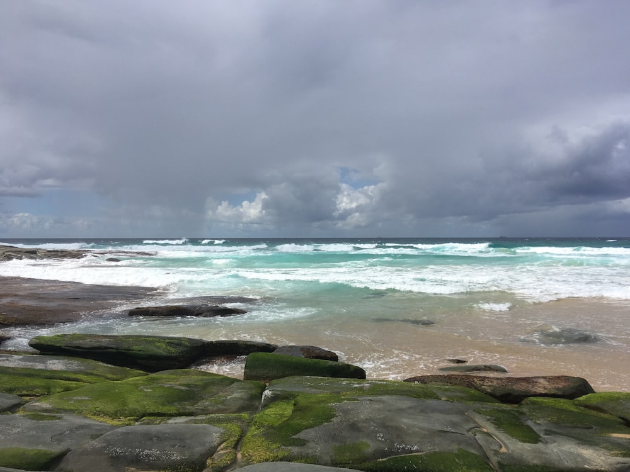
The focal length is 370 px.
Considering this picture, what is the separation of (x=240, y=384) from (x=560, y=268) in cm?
2907

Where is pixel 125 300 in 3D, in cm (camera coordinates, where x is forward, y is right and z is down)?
(1652, -838, 286)

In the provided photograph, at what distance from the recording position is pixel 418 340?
33.8 ft

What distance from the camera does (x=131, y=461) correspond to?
3.18 m

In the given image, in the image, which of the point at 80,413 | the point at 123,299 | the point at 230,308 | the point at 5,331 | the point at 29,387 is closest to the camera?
the point at 80,413

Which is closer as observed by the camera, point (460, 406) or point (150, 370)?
point (460, 406)

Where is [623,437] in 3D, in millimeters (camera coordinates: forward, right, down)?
(3941, 3258, 2127)

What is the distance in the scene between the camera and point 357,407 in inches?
172

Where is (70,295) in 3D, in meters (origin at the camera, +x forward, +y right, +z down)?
(17.14, -11.22, 2.74)

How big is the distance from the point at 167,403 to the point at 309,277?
64.9ft

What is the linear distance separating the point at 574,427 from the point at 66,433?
5.31 meters

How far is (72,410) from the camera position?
14.1 feet

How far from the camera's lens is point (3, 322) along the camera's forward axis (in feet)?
37.2

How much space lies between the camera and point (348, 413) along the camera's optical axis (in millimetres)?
4180

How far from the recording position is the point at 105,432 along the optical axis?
3.71 meters

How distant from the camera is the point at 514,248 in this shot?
57906 mm

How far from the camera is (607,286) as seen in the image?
18547 millimetres

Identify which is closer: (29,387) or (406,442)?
(406,442)

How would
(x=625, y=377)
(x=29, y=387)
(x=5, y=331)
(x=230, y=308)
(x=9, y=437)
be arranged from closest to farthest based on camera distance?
(x=9, y=437), (x=29, y=387), (x=625, y=377), (x=5, y=331), (x=230, y=308)

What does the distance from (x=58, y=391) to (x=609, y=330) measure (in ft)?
45.2

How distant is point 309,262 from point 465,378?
3200 centimetres

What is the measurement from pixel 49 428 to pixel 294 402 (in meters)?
2.55

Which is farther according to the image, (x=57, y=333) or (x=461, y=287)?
(x=461, y=287)
